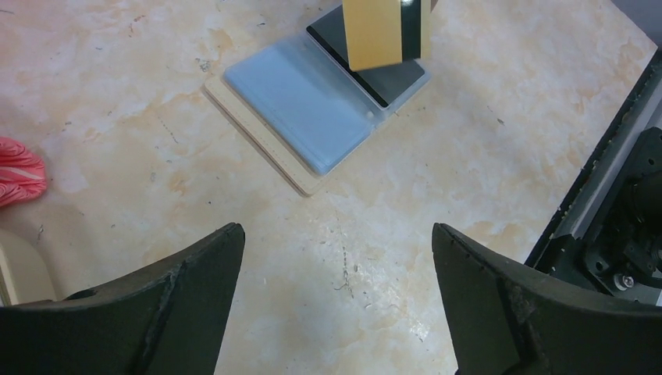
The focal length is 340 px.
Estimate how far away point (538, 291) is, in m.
0.08
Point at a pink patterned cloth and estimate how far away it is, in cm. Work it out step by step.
Pixel: (21, 164)
Edges: (23, 145), (23, 201)
Apparent span = 201 − 145 = 56 px
Real span ≈ 2.8 cm
Depth = focal length × real span ÷ apparent span = 340 × 2.8 ÷ 56 = 17.0 cm
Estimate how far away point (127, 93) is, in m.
0.21
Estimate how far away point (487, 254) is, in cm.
10.7
